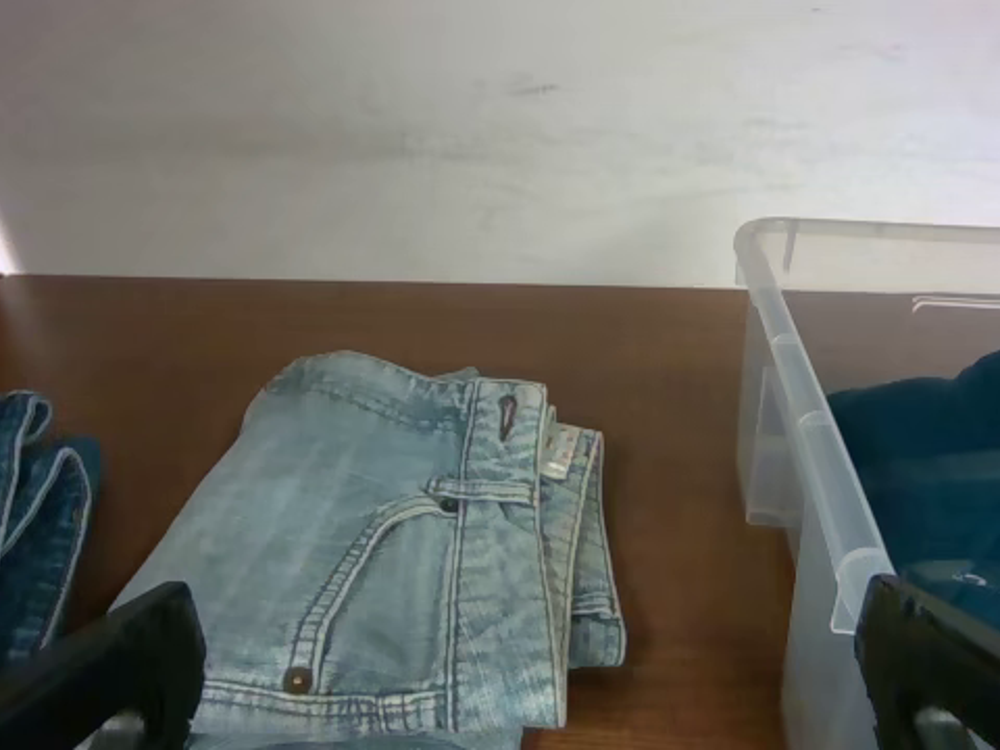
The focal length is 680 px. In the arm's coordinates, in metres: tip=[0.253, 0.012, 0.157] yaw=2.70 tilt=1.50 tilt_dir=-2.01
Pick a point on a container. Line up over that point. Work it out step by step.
Container: pixel (888, 301)
Spot straight below the gripper: below the picture
Error right in the picture ≈ 0.189 m
Error up in the picture ≈ 0.267 m
Picture right, in the arm's axes = (cos(yaw), sin(yaw)) = (cos(2.70), sin(2.70)) = (-0.904, 0.427)
Picture up, in the arm's axes = (-sin(yaw), cos(yaw)) = (-0.427, -0.904)
Move = error right * picture right + error up * picture up = 0.189 * (-0.904, 0.427) + 0.267 * (-0.427, -0.904) = (-0.285, -0.161) m
Target = tip + move = (0.253, 0.012) + (-0.285, -0.161) = (-0.032, -0.149) m
Length of the move = sqrt((-0.285)^2 + (-0.161)^2) = 0.327 m
Lined up to begin with (within 0.02 m)? 0.327 >= 0.02, so no
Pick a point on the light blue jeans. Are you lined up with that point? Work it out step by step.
Light blue jeans: pixel (378, 544)
Spot straight below the gripper: below the picture
Error right in the picture ≈ -0.069 m
Error up in the picture ≈ 0.154 m
Picture right, in the arm's axes = (cos(yaw), sin(yaw)) = (cos(2.70), sin(2.70)) = (-0.904, 0.427)
Picture up, in the arm's axes = (-sin(yaw), cos(yaw)) = (-0.427, -0.904)
Move = error right * picture right + error up * picture up = -0.069 * (-0.904, 0.427) + 0.154 * (-0.427, -0.904) = (-0.003, -0.169) m
Target = tip + move = (0.253, 0.012) + (-0.003, -0.169) = (0.250, -0.157) m
Length of the move = sqrt((-0.003)^2 + (-0.169)^2) = 0.169 m
Lined up (within 0.02 m)? 0.169 >= 0.02, so no
